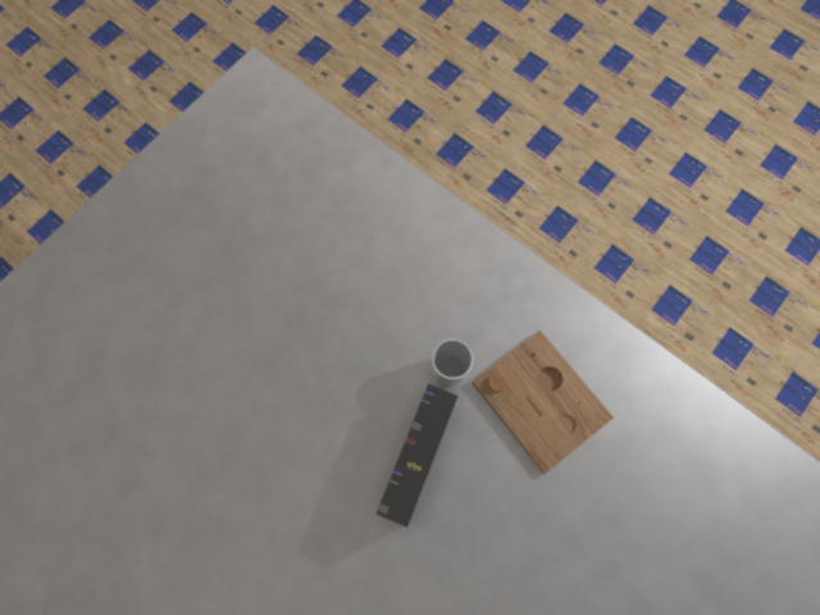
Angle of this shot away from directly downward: 17°
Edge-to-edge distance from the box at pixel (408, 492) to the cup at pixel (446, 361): 1.9 cm
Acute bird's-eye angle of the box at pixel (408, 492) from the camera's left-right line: 68°
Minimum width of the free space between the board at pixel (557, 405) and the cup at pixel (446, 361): 1.6 cm
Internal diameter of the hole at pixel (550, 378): 4.3 cm
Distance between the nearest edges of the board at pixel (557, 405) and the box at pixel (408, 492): 4.5 cm
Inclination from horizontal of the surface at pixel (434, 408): 0°
